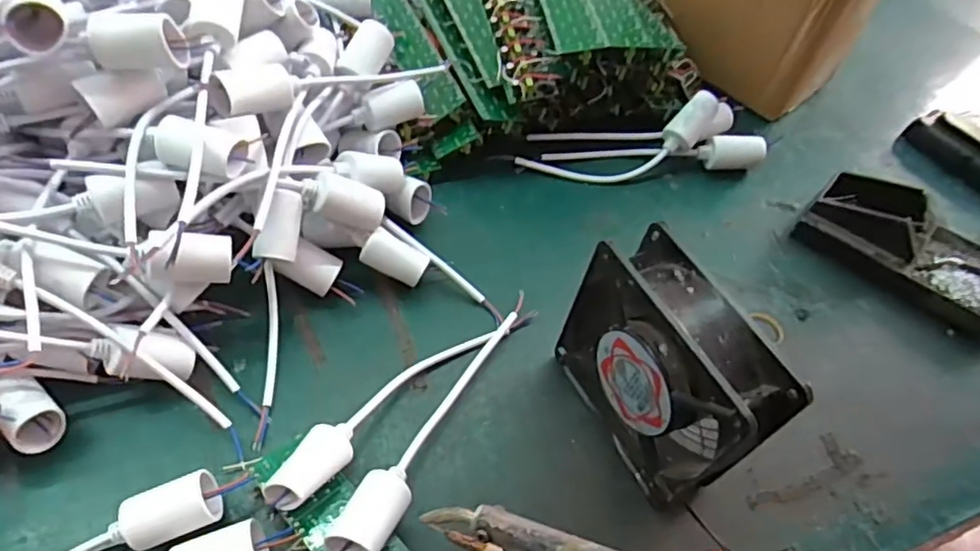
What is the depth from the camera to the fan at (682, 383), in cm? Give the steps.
Opposite edges: (594, 248), (758, 446)
Real size parallel to the image plane ≈ 14.5 cm
Apparent size = √((758 - 594)² + (446 - 248)²) = 257 px
Focal length ≈ 610 px
Depth = focal length · real size / apparent size = 610 · 14.5 / 257 = 34.4 cm
